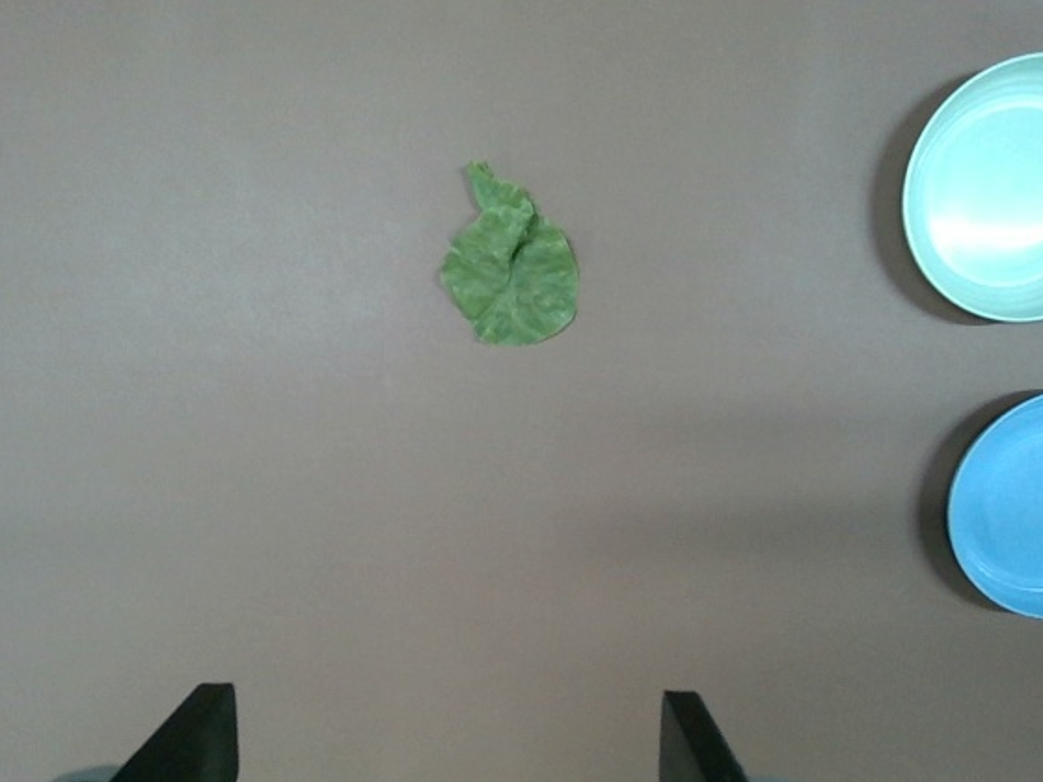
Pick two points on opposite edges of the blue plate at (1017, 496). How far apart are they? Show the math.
Real size ≈ 17.6 cm
Edge pixels: (1016, 408), (1016, 611)
Apparent size = 611 − 408 = 203 px
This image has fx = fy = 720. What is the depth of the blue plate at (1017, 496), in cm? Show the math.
Depth = focal length × real size / apparent size = 720 × 17.6 / 203 = 62.4 cm
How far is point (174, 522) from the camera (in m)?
0.642
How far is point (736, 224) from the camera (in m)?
0.588
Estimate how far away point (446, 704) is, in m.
0.664
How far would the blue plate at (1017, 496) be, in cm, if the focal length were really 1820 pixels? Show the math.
Depth = focal length × real size / apparent size = 1820 × 17.6 / 203 = 157.8 cm
